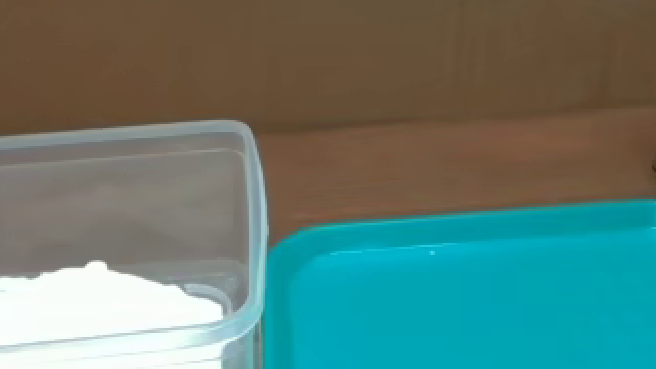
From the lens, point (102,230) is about 15 inches away.
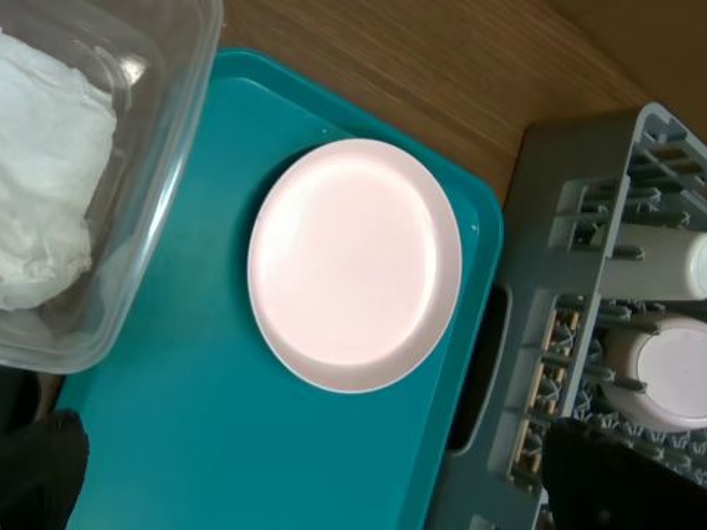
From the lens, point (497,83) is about 18 inches away.
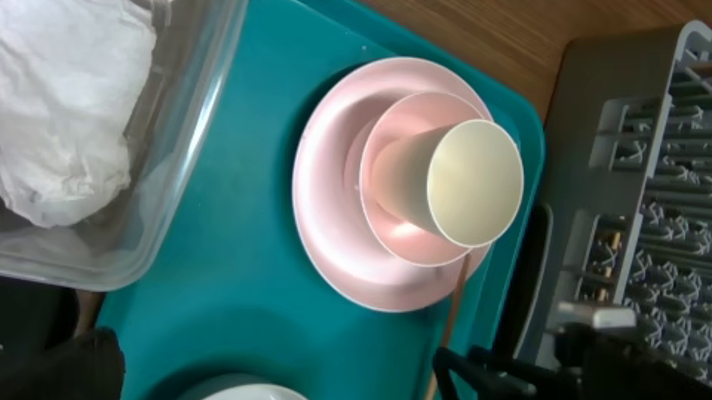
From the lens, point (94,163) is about 10 inches away.
